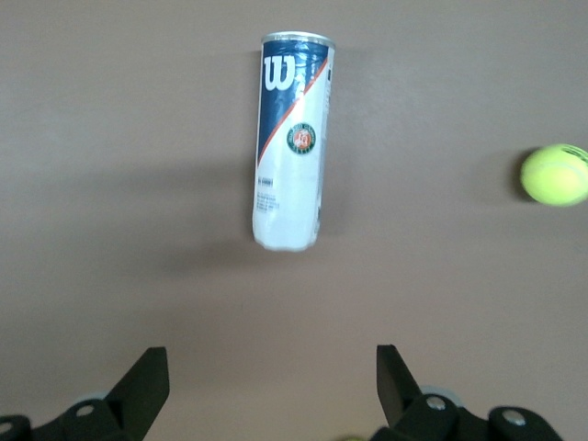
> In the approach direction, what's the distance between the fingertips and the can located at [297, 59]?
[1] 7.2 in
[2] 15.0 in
[1] 7.2 in
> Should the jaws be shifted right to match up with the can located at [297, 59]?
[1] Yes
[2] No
[1] Yes
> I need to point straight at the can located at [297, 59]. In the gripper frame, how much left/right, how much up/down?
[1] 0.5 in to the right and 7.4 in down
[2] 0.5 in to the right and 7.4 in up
[2] 0.5 in to the right and 7.4 in up
